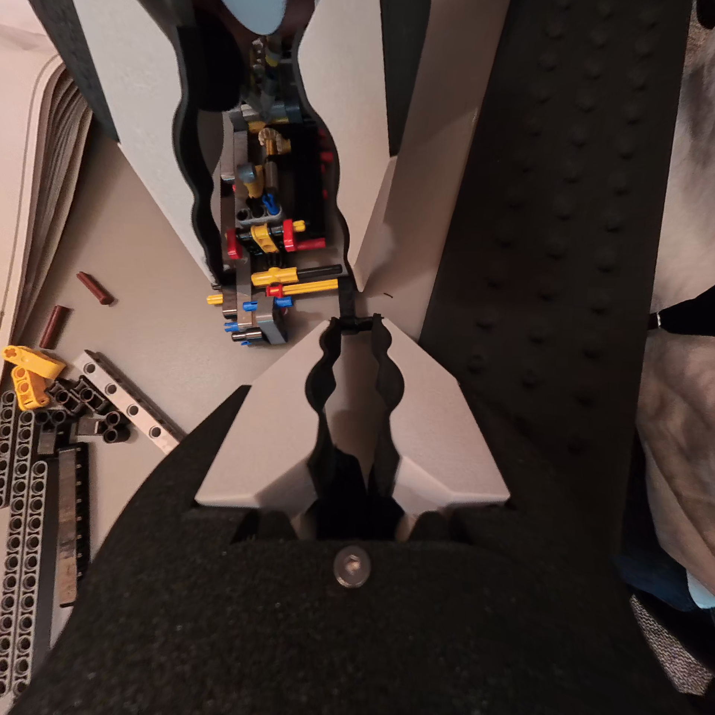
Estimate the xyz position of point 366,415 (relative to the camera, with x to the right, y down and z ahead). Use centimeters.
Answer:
(0.5, 3.0, 15.2)

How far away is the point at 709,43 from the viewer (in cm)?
16.7

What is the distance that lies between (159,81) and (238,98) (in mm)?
35

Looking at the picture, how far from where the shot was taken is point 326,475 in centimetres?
8.0

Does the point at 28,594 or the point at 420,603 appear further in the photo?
the point at 28,594

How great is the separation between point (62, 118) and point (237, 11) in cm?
14.0

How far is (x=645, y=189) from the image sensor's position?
149mm

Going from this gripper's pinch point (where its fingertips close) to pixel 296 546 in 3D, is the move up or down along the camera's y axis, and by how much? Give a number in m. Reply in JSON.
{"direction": "down", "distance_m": 0.047}

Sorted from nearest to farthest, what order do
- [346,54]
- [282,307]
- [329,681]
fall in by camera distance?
[329,681] < [346,54] < [282,307]

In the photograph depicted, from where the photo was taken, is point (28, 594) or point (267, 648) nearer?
point (267, 648)

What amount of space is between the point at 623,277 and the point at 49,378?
28.6 cm

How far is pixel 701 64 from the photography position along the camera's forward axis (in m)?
0.166

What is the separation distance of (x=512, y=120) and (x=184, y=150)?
16.2cm

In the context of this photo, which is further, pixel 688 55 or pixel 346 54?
pixel 688 55

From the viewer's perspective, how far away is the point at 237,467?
0.229 feet

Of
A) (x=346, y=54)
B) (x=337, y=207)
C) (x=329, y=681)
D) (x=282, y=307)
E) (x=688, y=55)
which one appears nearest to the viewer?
(x=329, y=681)

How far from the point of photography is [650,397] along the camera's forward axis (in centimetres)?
14.6

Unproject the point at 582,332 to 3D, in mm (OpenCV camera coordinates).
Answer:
(103, -11, 138)

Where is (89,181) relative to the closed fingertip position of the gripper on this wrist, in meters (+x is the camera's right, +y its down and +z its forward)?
(-0.159, -0.090, 0.025)

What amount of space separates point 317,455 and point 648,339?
17.6cm

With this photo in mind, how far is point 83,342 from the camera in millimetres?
161

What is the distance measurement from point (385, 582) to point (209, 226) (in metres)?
0.147

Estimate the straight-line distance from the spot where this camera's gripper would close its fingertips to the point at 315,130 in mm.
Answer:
118

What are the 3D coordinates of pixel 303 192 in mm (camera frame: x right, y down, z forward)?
(-29, -90, 164)

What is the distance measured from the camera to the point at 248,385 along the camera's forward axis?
96mm

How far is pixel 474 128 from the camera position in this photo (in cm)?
18.1

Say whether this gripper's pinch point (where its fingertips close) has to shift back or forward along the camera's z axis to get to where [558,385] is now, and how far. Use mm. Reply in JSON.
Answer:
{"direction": "back", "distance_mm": 19}
